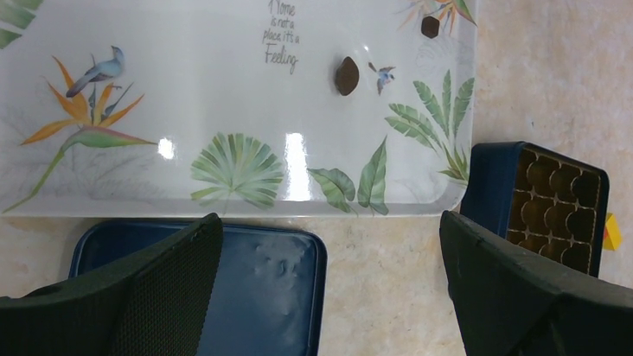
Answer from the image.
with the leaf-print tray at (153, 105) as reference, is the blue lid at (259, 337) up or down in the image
down
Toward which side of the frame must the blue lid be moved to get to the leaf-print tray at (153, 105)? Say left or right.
left
